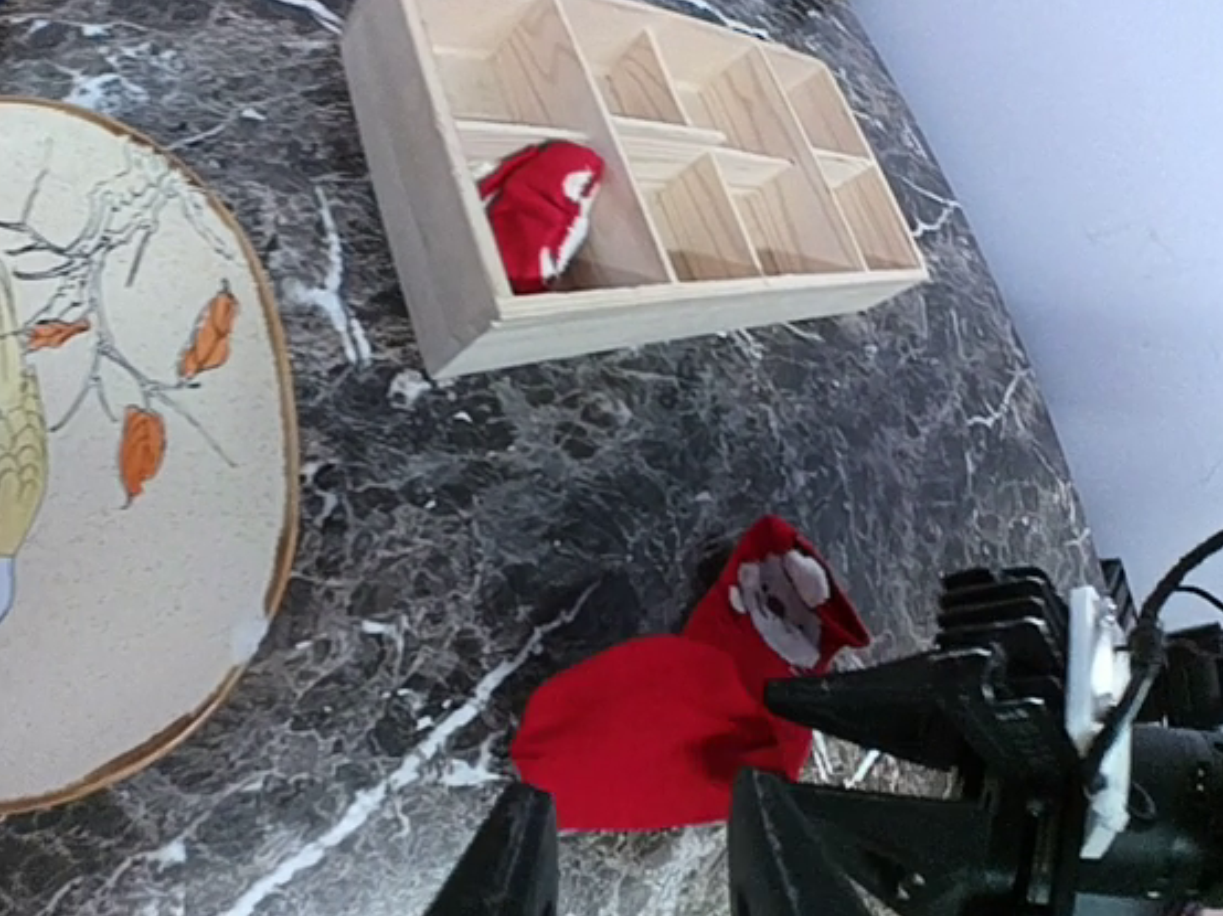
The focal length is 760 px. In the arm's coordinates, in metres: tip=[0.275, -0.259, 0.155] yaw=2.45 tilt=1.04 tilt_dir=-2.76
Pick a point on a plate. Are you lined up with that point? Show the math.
Plate: pixel (118, 420)
Spot straight below the gripper: (324, 759)
Offset right in the image ~ -0.076 m
Offset up in the image ~ 0.084 m
Image right, in the arm's axes = (cos(yaw), sin(yaw)) = (cos(2.45), sin(2.45)) = (-0.770, 0.638)
Image up, in the arm's axes = (-sin(yaw), cos(yaw)) = (-0.638, -0.770)
Move = offset right * image right + offset up * image up = -0.076 * (-0.770, 0.638) + 0.084 * (-0.638, -0.770) = (0.005, -0.113) m
Target = tip + move = (0.275, -0.259) + (0.005, -0.113) = (0.280, -0.372) m
Distance to move = sqrt(0.005**2 + (-0.113)**2) = 0.113 m
Lined up (within 0.02 m)? 0.113 >= 0.02, so no
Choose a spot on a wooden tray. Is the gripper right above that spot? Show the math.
Wooden tray: pixel (700, 182)
Spot straight below the gripper: (324, 759)
Offset right in the image ~ 0.132 m
Offset up in the image ~ 0.256 m
Image right, in the arm's axes = (cos(yaw), sin(yaw)) = (cos(2.45), sin(2.45)) = (-0.770, 0.638)
Image up, in the arm's axes = (-sin(yaw), cos(yaw)) = (-0.638, -0.770)
Move = offset right * image right + offset up * image up = 0.132 * (-0.770, 0.638) + 0.256 * (-0.638, -0.770) = (-0.265, -0.113) m
Target = tip + move = (0.275, -0.259) + (-0.265, -0.113) = (0.010, -0.372) m
Distance to move = sqrt((-0.265)**2 + (-0.113)**2) = 0.288 m
Lined up (within 0.02 m)? 0.288 >= 0.02, so no
